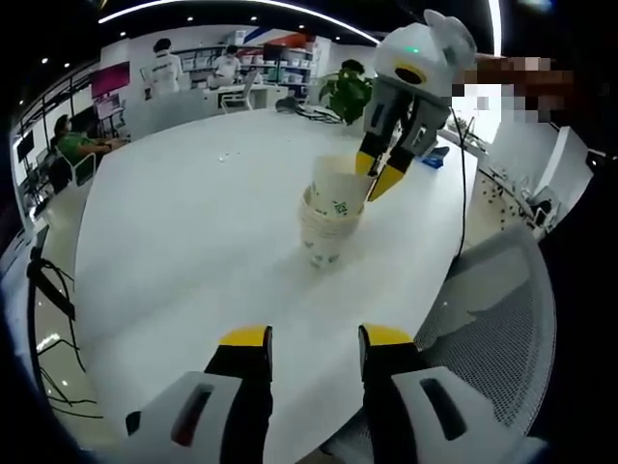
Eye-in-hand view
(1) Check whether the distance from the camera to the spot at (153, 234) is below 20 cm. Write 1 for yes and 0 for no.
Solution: 0
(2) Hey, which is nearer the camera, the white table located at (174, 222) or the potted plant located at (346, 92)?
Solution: the white table
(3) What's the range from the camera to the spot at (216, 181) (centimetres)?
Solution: 42.7 cm
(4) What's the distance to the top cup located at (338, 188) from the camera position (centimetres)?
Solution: 20.1 cm
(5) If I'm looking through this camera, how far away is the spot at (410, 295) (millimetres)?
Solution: 281 mm
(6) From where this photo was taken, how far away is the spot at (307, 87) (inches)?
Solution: 180.5 in
